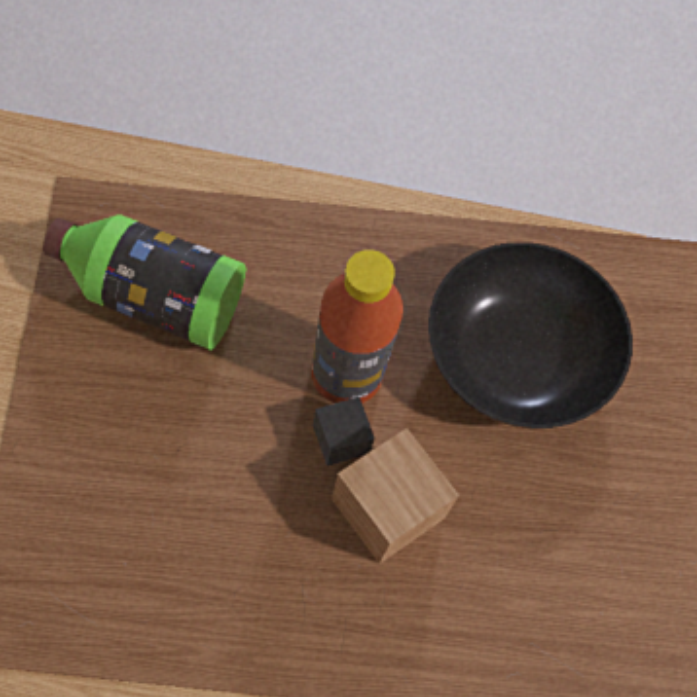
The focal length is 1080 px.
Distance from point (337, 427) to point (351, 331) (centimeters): 9
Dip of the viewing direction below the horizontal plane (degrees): 65
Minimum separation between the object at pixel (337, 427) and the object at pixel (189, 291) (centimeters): 9
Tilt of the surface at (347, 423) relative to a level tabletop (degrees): 0
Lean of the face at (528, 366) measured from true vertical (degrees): 90
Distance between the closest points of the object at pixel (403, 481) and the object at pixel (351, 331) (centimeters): 5
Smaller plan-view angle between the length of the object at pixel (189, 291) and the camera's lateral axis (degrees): 22
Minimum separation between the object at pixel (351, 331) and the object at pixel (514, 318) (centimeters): 3
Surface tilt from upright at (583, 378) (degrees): 52
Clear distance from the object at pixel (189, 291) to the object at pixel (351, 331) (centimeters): 7
